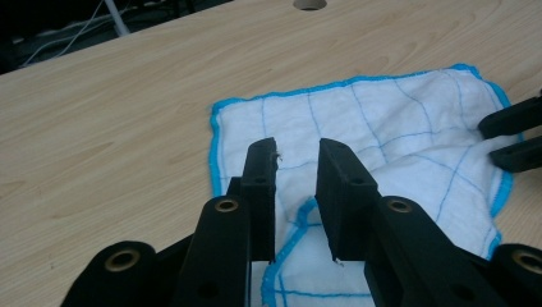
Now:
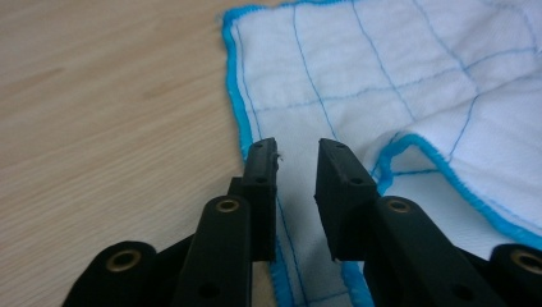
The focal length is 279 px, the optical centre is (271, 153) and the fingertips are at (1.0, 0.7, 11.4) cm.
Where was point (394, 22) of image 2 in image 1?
[336, 110]
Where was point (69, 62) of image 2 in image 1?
[116, 137]
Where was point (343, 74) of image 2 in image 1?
[292, 151]
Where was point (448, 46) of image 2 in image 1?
[372, 129]
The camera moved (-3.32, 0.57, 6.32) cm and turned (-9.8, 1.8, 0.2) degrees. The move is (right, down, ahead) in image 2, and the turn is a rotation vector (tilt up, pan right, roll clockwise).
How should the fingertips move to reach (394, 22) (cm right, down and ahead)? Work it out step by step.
Same point in image 1: (336, 110)
Lens distortion: small
With the camera's turn undone = (336, 110) rotated by (9.8, -1.8, -0.2) degrees = (329, 60)
Shift in x = 329 - 394 = -65 px
Pixels from centre = 329 - 271 = 58 px
Depth = (focal length * move right - pixels from centre * move ahead) / shift = (279 * (-3.32) - 58 * 6.32) / (-65) = (-926.28 - 366.56) / (-65) = -1292.84 / (-65) = 19.9 cm
Right of the camera = (x - centre x) * depth / focal length = (394 - 271) * 19.9 / 279 = 8.8 cm
Down from the camera = (y - centre y) * depth / focal length = (22 - 153) * 19.9 / 279 = -9.3 cm
Offset = (right, down, depth) - fingertips = (8.8, -9.3, 19.9) - (1.0, 0.7, 11.4) = (7.8, -10.0, 8.5) cm
Between the fingers? no
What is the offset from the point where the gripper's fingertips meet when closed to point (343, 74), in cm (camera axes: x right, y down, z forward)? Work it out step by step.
Same point in image 1: (292, 151)
Lens distortion: small
With the camera's turn undone = (292, 151) rotated by (9.8, -1.8, -0.2) degrees = (283, 103)
Shift in x = 283 - 343 = -60 px
Pixels from centre = 283 - 271 = 12 px
Depth = (focal length * move right - pixels from centre * move ahead) / shift = (279 * (-3.32) - 12 * 6.32) / (-60) = (-926.28 - 75.84) / (-60) = -1002.12 / (-60) = 16.7 cm
Right of the camera = (x - centre x) * depth / focal length = (343 - 271) * 16.7 / 279 = 4.3 cm
Down from the camera = (y - centre y) * depth / focal length = (74 - 153) * 16.7 / 279 = -4.7 cm
Offset = (right, down, depth) - fingertips = (4.3, -4.7, 16.7) - (1.0, 0.7, 11.4) = (3.3, -5.4, 5.3) cm
Between the fingers? no
